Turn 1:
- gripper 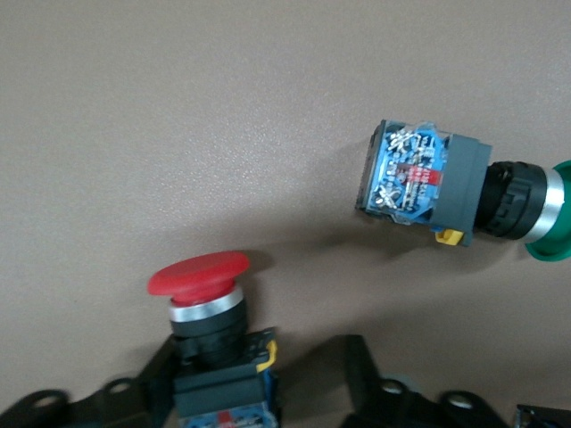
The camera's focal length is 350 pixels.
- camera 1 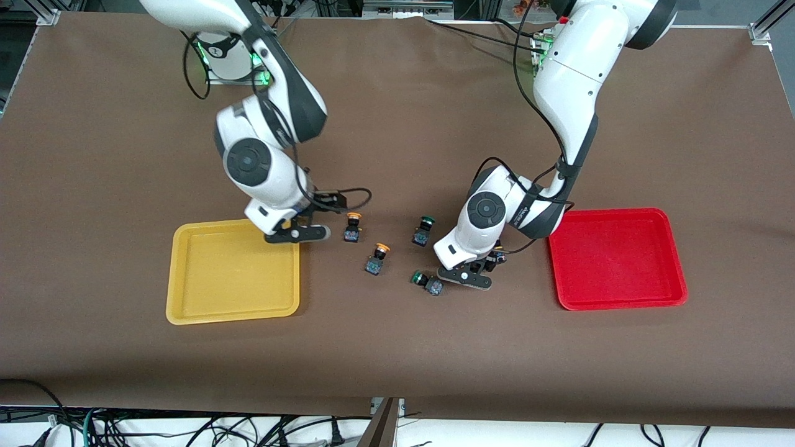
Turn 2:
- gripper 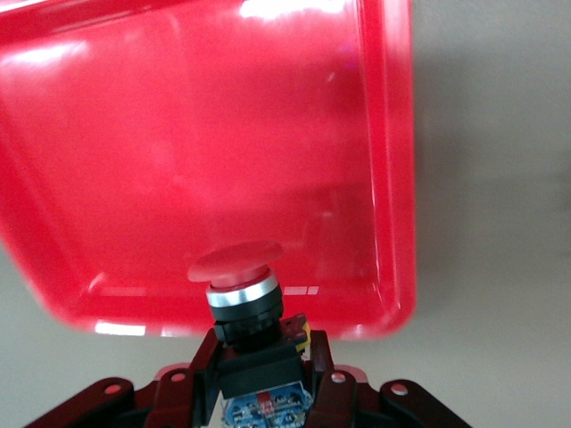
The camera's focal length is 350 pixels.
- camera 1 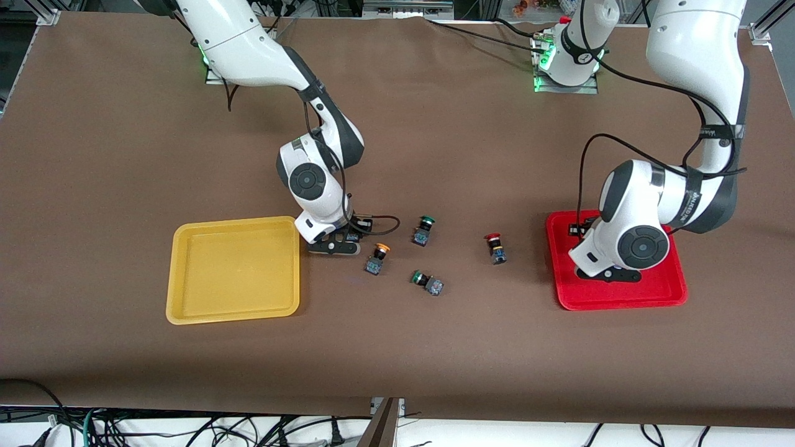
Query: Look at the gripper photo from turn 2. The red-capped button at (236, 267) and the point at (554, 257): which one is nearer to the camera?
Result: the red-capped button at (236, 267)
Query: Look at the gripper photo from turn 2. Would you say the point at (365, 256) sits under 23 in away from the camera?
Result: yes
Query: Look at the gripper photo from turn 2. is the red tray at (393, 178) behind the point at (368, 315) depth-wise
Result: no
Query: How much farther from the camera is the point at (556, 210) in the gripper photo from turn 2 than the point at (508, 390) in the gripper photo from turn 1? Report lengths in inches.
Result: 2.7 in
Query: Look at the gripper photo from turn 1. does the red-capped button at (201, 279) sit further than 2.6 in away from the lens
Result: yes
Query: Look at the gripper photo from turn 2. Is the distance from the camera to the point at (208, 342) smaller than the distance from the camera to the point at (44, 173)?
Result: yes
